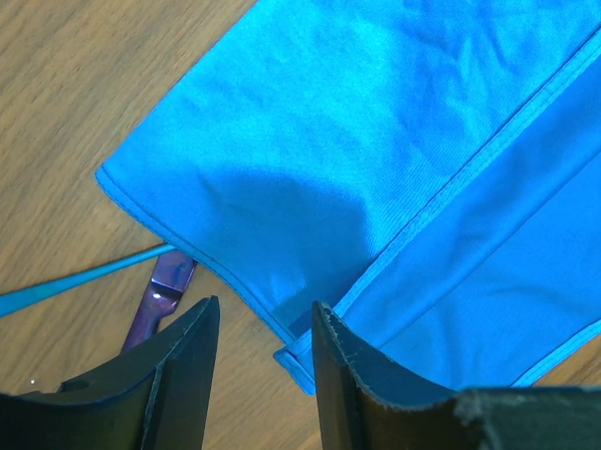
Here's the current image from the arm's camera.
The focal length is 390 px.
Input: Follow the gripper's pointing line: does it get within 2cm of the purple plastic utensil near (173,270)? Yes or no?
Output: no
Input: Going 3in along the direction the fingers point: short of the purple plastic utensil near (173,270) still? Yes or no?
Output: no
